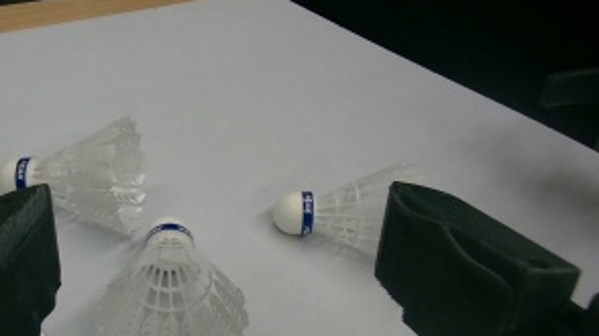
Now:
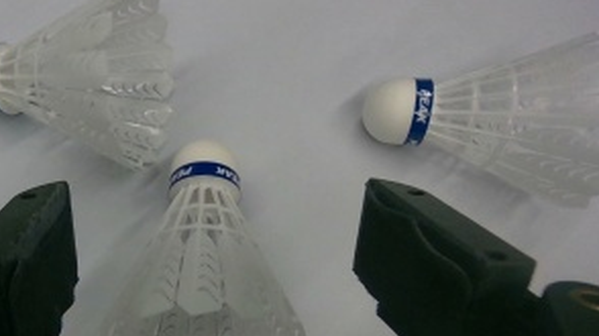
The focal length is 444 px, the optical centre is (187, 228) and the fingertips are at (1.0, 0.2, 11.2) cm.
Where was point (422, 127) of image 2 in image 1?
[310, 217]
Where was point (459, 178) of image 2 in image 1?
[344, 258]
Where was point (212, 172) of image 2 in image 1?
[176, 229]
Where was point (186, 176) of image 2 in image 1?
[157, 231]
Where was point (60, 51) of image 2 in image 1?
[76, 167]
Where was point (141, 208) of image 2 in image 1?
[122, 266]
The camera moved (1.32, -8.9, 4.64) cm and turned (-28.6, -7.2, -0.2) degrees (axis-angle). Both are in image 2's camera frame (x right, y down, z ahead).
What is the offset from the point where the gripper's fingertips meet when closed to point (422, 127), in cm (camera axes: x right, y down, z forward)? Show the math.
Same point in image 1: (310, 217)
Lens distortion: small
Corrected for the turn = (310, 217) rotated by (28.6, 7.2, 0.2) degrees = (400, -35)
Parallax in y = -35 − 127 = -162 px
Pixels from centre = -35 − 228 = -263 px
Depth = (focal length × move down − pixels from centre × move ahead) / parallax = (444 × (-8.9) − (-263) × 4.64) / (-162) = (-3951.6 − (-1220.32)) / (-162) = -2731.28 / (-162) = 16.9 cm
Right of the camera = (x − centre x) × depth / focal length = (422 − 187) × 16.9 / 444 = 8.9 cm
Down from the camera = (y − centre y) × depth / focal length = (127 − 228) × 16.9 / 444 = -3.8 cm
From the fingertips = (right, down, depth) − fingertips = (8.9, -3.8, 16.9) − (1.0, 0.2, 11.2) = (7.9, -4.0, 5.7) cm
Between the fingers? no
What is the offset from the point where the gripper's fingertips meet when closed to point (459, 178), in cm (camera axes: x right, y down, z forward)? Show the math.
Same point in image 1: (344, 258)
Lens distortion: small
Corrected for the turn = (344, 258) rotated by (28.6, 7.2, 0.2) degrees = (431, 19)
Parallax in y = 19 − 178 = -159 px
Pixels from centre = 19 − 228 = -209 px
Depth = (focal length × move down − pixels from centre × move ahead) / parallax = (444 × (-8.9) − (-209) × 4.64) / (-159) = (-3951.6 − (-969.76)) / (-159) = -2981.84 / (-159) = 18.8 cm
Right of the camera = (x − centre x) × depth / focal length = (459 − 187) × 18.8 / 444 = 11.5 cm
Down from the camera = (y − centre y) × depth / focal length = (178 − 228) × 18.8 / 444 = -2.1 cm
From the fingertips = (right, down, depth) − fingertips = (11.5, -2.1, 18.8) − (1.0, 0.2, 11.2) = (10.5, -2.3, 7.6) cm
Between the fingers? no
